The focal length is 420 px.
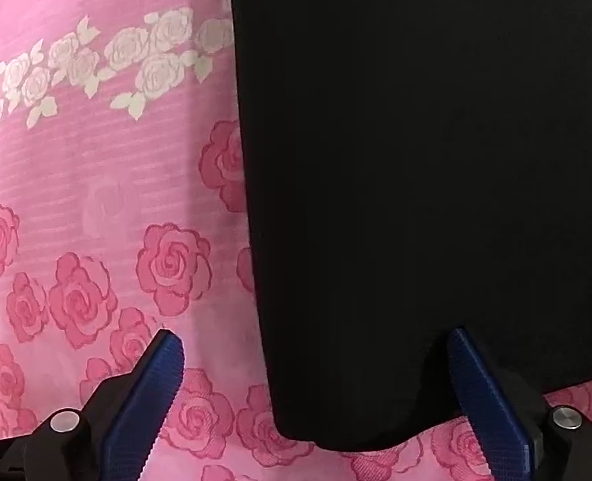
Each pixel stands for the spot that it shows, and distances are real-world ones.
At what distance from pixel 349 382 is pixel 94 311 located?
0.111 m

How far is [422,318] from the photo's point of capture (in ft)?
0.388

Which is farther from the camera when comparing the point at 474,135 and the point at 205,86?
the point at 205,86

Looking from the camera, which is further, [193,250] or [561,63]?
[193,250]

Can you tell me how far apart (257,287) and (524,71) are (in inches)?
4.58

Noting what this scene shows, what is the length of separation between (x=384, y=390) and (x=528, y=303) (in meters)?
0.053

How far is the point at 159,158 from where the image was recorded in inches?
6.61

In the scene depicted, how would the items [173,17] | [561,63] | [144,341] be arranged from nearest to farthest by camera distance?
[561,63], [144,341], [173,17]

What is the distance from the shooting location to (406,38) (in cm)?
12.1

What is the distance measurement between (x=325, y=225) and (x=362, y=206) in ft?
0.040

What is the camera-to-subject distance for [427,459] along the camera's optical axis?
0.131m

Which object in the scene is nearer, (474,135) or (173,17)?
(474,135)

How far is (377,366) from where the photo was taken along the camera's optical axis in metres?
0.119

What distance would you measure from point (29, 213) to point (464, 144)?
192 millimetres

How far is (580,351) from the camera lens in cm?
11.3

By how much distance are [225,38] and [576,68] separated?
0.147 m

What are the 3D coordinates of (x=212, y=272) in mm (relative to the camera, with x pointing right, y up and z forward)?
(-32, -12, 157)

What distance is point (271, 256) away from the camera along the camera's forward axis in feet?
0.431

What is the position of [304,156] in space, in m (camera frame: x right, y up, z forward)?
(0.003, 0.026, 0.128)

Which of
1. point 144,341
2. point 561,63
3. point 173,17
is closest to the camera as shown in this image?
point 561,63

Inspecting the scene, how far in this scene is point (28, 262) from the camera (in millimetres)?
171

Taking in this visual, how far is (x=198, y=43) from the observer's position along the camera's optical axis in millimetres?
175

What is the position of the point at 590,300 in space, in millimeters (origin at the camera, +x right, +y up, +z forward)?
(96, -21, 112)
